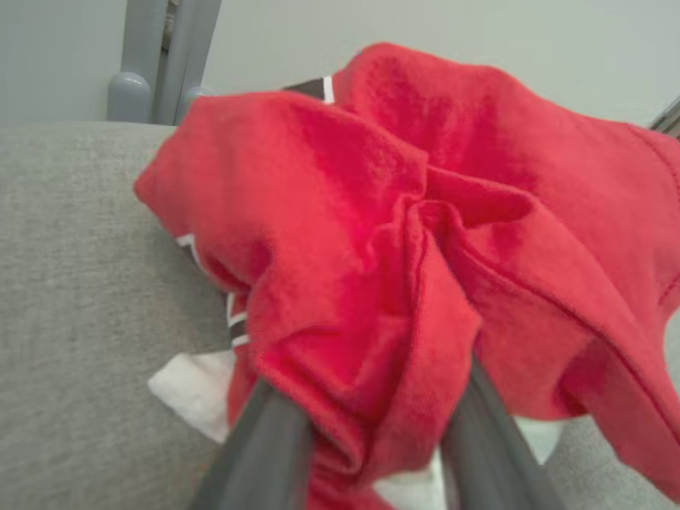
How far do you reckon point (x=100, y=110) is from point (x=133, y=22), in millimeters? 101 mm.
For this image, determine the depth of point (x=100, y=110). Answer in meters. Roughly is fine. 0.43 m.
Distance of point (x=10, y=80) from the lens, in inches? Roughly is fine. 15 in.
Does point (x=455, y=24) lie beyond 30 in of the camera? No.
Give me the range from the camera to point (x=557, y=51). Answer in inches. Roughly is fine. 23 in.
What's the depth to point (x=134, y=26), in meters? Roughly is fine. 0.38 m.
